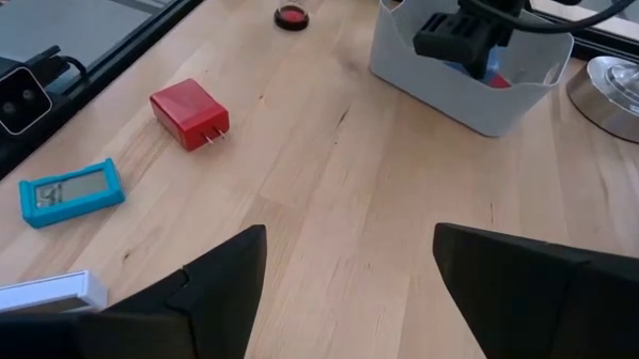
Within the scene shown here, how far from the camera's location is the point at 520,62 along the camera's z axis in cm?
43.3

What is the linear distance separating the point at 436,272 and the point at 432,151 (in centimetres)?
13.4

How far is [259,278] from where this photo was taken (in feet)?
0.319

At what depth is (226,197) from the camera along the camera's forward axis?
292 millimetres

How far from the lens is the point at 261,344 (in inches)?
9.07

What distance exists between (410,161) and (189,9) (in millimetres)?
347

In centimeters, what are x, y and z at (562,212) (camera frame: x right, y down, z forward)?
(23.9, 3.2, 33.7)

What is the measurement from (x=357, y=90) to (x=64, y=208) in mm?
298

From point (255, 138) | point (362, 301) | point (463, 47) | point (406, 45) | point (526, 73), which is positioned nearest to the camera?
point (362, 301)

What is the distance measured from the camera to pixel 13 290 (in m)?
0.197

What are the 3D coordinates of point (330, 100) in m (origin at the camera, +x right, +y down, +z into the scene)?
(0.012, -0.086, 0.380)

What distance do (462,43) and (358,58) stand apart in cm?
17.1

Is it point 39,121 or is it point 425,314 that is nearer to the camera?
point 425,314

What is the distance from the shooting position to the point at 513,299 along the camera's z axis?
7.1 centimetres

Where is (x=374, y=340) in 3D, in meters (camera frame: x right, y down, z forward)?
(0.039, 0.113, 0.242)

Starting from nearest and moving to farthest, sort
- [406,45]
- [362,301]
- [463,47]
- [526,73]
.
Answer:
[362,301] < [463,47] < [406,45] < [526,73]

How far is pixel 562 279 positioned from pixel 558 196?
350 mm

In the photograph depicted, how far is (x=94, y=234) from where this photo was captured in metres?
0.257

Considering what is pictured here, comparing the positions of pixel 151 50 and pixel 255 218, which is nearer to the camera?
pixel 255 218

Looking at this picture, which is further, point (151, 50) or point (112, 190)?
point (151, 50)

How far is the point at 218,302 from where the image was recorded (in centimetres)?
6.9

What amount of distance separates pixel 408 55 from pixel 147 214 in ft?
0.970

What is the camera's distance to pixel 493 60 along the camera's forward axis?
39.9 cm
